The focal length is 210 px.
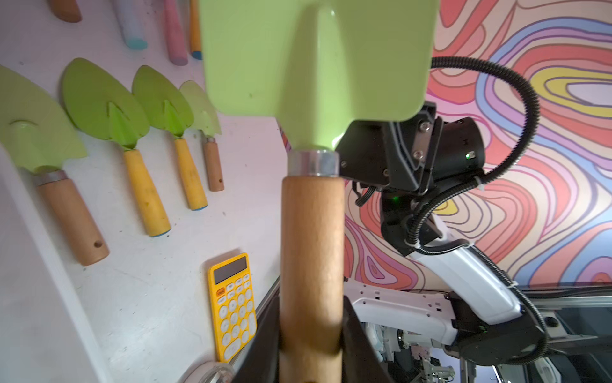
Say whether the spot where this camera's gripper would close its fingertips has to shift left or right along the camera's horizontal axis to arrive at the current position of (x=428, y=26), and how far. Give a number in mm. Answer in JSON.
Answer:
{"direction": "right", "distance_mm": 37}

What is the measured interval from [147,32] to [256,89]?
386 mm

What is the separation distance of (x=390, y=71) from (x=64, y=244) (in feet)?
0.99

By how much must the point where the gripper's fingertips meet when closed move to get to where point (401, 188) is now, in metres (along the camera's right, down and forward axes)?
(0.079, -0.051, 0.083)

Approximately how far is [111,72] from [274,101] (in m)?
0.33

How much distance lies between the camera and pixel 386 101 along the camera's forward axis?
7.3cm

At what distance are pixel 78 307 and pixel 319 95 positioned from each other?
218 mm

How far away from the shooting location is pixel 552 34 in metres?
0.44

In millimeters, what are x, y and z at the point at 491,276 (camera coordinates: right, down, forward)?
(259, 115, 297)

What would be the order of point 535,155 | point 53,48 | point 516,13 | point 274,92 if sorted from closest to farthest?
1. point 274,92
2. point 53,48
3. point 516,13
4. point 535,155

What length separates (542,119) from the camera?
47.4cm

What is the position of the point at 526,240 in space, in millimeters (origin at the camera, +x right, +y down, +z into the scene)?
(562, 123, 543)

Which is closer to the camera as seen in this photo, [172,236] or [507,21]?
[172,236]

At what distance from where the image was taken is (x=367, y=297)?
0.40 metres

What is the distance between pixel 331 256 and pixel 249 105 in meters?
0.05

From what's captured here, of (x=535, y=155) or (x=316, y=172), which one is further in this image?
(x=535, y=155)

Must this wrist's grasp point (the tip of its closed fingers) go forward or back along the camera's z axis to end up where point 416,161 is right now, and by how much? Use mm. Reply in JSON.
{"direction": "forward", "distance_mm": 74}

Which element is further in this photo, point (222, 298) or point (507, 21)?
point (507, 21)

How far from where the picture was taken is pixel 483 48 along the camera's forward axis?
0.48 metres

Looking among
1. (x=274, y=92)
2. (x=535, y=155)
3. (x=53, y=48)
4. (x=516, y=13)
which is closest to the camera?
(x=274, y=92)

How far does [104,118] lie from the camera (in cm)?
23.6

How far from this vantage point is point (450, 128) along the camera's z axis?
0.24m

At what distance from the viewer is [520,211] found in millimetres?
531

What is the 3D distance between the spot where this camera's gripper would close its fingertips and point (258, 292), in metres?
0.37

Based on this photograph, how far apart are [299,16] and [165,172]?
31.3cm

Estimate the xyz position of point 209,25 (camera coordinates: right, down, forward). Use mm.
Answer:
(-29, -45, 62)

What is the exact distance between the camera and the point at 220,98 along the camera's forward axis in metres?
0.07
